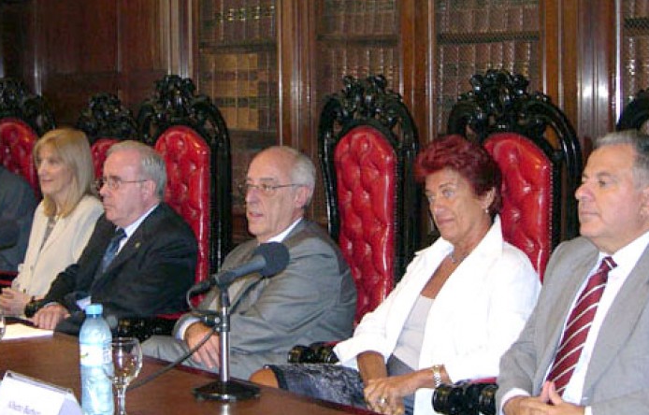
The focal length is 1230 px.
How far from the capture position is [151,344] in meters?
4.04

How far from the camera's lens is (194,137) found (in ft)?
15.9

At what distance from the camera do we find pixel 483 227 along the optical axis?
11.7 ft

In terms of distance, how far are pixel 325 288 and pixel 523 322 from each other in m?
0.79

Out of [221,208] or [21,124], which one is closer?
[221,208]

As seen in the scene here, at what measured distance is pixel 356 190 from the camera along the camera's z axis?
4.24 metres

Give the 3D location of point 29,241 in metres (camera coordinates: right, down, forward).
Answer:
(-1.31, 0.15, 5.41)

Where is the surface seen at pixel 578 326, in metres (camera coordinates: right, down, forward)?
(0.63, 0.29, 3.02)

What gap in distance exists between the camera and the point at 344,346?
367 centimetres

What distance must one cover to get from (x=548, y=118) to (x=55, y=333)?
1.60 metres

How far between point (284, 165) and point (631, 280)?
1473 mm

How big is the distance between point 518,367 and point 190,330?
1.20 metres

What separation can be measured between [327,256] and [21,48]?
375 centimetres

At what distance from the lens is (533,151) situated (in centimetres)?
367

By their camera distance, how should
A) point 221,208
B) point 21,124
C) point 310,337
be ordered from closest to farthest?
point 310,337 → point 221,208 → point 21,124

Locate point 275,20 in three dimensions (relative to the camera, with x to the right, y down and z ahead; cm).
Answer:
(-22, -83, 546)

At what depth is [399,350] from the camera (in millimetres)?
3649

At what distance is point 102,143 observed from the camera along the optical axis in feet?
17.6

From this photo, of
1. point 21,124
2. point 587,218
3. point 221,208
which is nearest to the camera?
point 587,218

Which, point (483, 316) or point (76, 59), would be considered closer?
point (483, 316)

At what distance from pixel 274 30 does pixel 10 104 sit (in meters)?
1.48

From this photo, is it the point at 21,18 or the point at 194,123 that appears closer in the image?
the point at 194,123

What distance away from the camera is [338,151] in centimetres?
430
